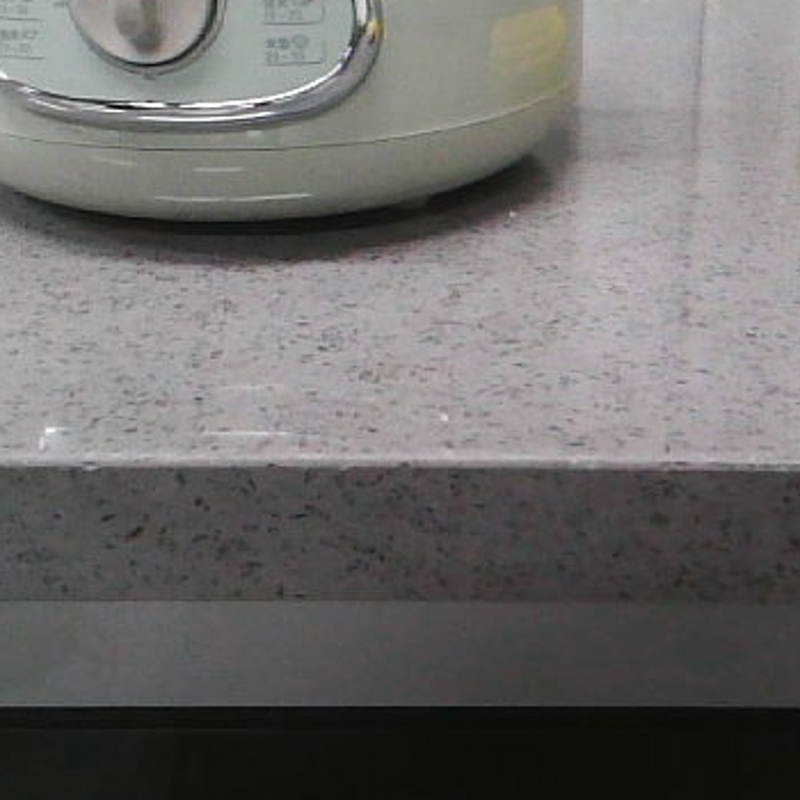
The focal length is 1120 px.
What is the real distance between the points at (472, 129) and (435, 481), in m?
0.142
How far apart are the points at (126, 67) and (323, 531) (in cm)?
14.4
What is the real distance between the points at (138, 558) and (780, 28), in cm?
72.1
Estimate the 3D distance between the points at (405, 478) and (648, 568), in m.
0.061
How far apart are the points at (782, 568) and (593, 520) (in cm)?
4.7
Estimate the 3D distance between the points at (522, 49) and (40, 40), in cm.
14.7
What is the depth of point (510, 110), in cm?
36.9
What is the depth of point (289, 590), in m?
0.265
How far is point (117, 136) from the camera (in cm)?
33.2
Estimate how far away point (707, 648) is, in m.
0.297
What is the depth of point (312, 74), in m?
0.319
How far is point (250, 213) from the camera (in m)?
0.346
